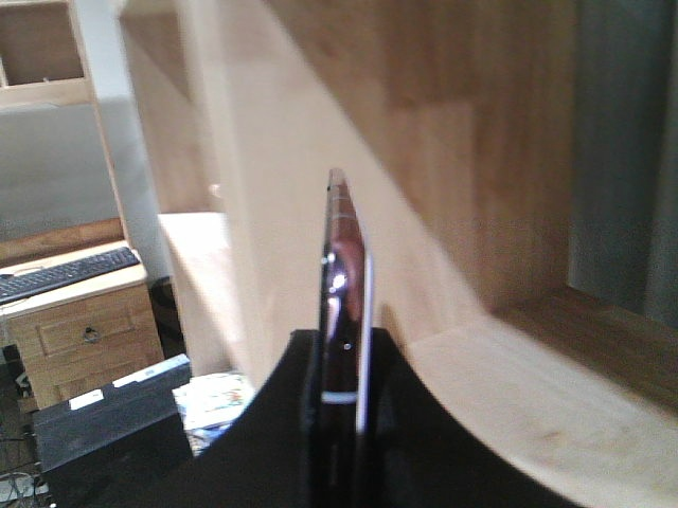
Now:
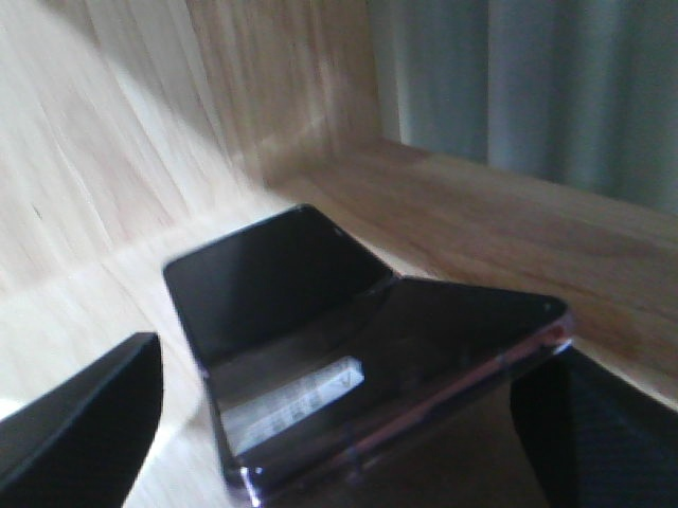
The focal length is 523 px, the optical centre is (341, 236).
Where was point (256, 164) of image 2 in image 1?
[489, 298]
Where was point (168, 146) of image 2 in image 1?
[446, 285]
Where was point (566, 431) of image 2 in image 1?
on the gripper
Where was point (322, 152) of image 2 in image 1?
[529, 293]
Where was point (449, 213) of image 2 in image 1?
[631, 352]
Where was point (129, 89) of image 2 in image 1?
[435, 252]
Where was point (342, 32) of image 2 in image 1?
[553, 218]
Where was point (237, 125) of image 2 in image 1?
[484, 274]
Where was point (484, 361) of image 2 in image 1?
moved
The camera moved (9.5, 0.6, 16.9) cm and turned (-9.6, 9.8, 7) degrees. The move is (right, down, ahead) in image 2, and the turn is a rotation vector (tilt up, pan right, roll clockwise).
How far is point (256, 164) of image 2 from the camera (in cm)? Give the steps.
Match in image 1: (489, 298)
Lens distortion: small
With the camera's turn undone = (489, 298) rotated by (9.6, -9.8, -7) degrees = (397, 197)
Disparity in x = 397 - 256 = 141 px
Pixels from centre = 397 - 341 = 56 px
Depth = (focal length * move right - pixels from centre * move ahead) / disparity = (523 * 9.5 - 56 * 16.9) / 141 = (4968.5 - 946.4) / 141 = 4022.1 / 141 = 28.5 cm
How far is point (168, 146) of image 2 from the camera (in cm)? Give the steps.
Match in image 1: (446, 285)
Lens distortion: small
With the camera's turn undone = (446, 285) rotated by (9.6, -9.8, -7) degrees = (355, 190)
Disparity in x = 355 - 168 = 187 px
Pixels from centre = 355 - 341 = 14 px
Depth = (focal length * move right - pixels from centre * move ahead) / disparity = (523 * 9.5 - 14 * 16.9) / 187 = (4968.5 - 236.6) / 187 = 4731.9 / 187 = 25.3 cm
